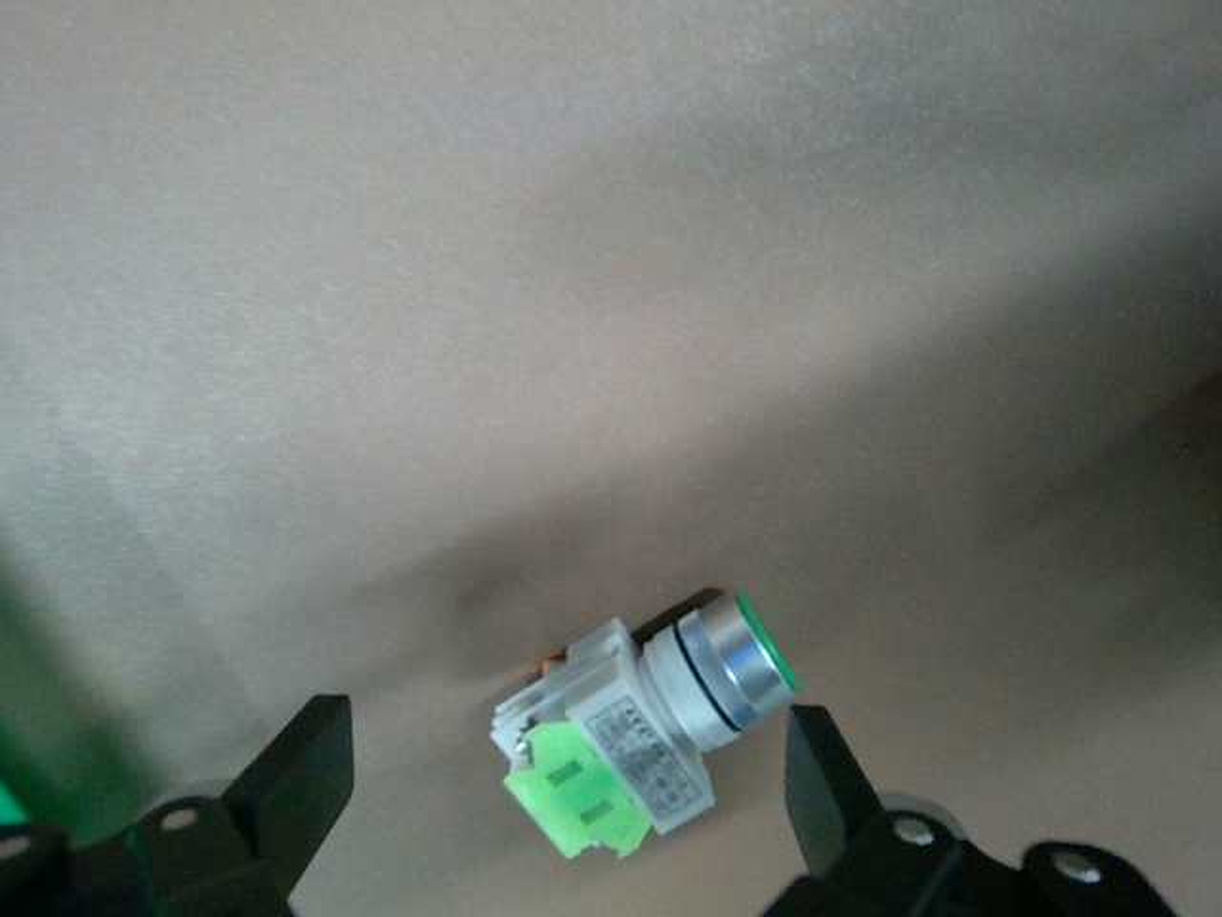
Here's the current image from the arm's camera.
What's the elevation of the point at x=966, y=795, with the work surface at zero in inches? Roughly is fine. 0 in
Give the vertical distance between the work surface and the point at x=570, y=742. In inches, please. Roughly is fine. 1 in
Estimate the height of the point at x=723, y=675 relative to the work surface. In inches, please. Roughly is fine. 1 in
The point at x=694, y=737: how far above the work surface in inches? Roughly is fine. 1 in
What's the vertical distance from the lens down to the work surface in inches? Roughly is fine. 6 in
